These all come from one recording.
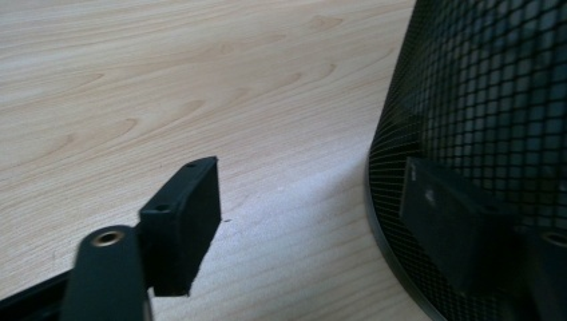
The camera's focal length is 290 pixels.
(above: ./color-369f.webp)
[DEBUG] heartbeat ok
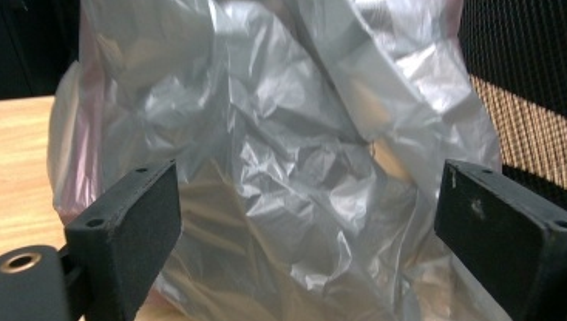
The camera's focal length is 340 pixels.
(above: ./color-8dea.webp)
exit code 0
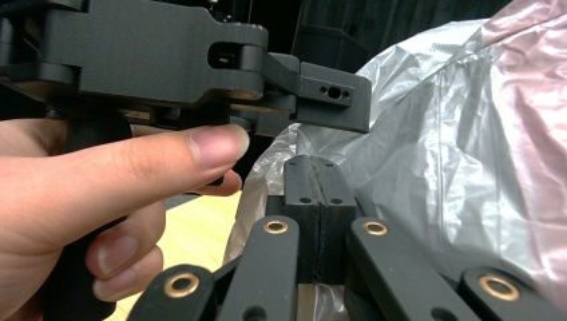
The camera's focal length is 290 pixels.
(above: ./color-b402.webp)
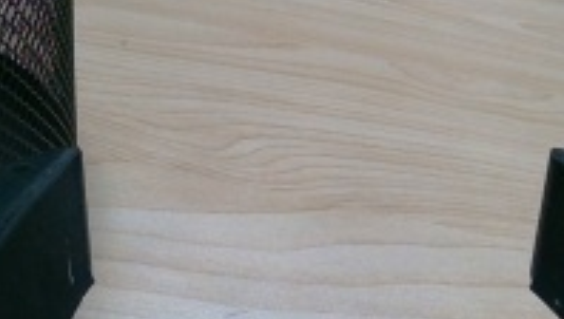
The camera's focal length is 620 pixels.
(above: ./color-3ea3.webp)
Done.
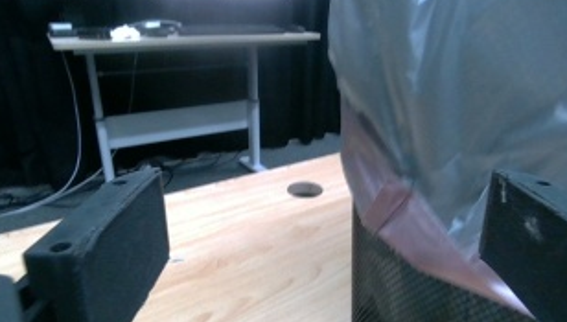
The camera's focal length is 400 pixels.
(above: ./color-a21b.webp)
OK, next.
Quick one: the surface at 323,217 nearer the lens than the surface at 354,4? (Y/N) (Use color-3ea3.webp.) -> Y
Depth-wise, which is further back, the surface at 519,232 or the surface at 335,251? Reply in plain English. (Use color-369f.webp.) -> Given the surface at 519,232 and the surface at 335,251, the farther one from the lens is the surface at 335,251.
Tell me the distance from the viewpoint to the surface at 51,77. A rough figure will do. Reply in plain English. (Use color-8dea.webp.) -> The camera sees the surface at 51,77 at a depth of 158 centimeters.
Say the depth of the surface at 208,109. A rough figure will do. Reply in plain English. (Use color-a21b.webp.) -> Relative to the camera, the surface at 208,109 sits at a depth of 200 centimeters.
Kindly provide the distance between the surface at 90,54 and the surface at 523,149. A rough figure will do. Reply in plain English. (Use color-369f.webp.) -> A straight line from the surface at 90,54 to the surface at 523,149 would be 31 centimeters long.
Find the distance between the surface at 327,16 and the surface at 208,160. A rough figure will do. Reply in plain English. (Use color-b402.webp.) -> The real-world distance between the surface at 327,16 and the surface at 208,160 is approximately 234 centimeters.
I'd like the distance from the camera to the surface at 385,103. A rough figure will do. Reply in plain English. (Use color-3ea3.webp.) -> The distance from the camera to the surface at 385,103 is 27 centimeters.
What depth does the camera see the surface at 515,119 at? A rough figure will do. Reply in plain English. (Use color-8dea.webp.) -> In camera coordinates, the surface at 515,119 has a depth of 50 centimeters.
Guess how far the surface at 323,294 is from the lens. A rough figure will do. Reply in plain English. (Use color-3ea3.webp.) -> Relative to the camera, the surface at 323,294 sits at a depth of 20 centimeters.
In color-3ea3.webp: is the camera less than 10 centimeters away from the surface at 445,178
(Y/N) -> N
